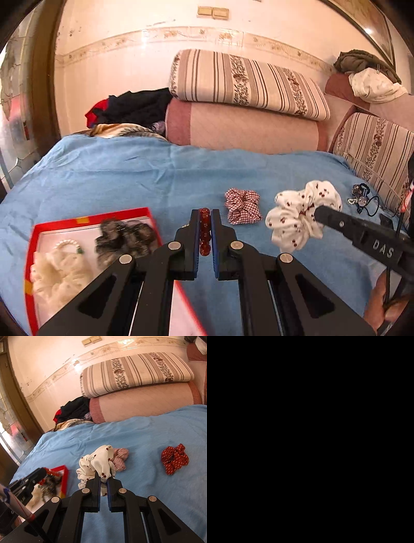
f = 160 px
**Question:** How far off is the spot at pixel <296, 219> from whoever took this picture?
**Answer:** 0.148 m

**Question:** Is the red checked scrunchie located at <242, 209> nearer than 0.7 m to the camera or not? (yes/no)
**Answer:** Yes

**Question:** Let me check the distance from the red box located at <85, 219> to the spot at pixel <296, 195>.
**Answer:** 0.337 m

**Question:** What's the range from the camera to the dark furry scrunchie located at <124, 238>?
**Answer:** 0.189 m

